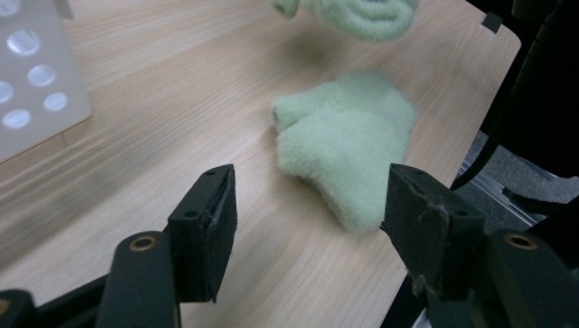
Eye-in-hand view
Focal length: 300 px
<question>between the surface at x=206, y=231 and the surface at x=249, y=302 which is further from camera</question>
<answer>The more distant is the surface at x=249, y=302.</answer>
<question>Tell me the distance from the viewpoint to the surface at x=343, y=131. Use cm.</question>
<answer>That's 16.5 cm.</answer>
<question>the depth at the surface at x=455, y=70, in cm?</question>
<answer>Roughly 28.3 cm from the viewpoint.</answer>
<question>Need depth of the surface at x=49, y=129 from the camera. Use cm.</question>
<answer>About 13.4 cm.</answer>
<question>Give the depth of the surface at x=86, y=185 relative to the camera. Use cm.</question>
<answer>13.4 cm, roughly.</answer>
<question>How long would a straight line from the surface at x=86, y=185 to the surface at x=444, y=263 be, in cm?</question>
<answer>Somewhere around 14.5 cm.</answer>
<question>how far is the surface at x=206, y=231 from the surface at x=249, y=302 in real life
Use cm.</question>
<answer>They're about 7.3 cm apart.</answer>
